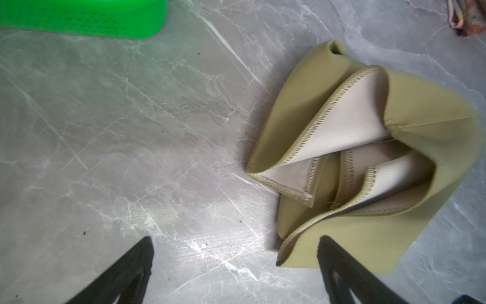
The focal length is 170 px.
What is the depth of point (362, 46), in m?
0.270
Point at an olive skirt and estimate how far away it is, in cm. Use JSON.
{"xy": [421, 131], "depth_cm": 15.5}
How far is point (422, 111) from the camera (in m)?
0.159
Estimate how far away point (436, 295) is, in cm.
28.2
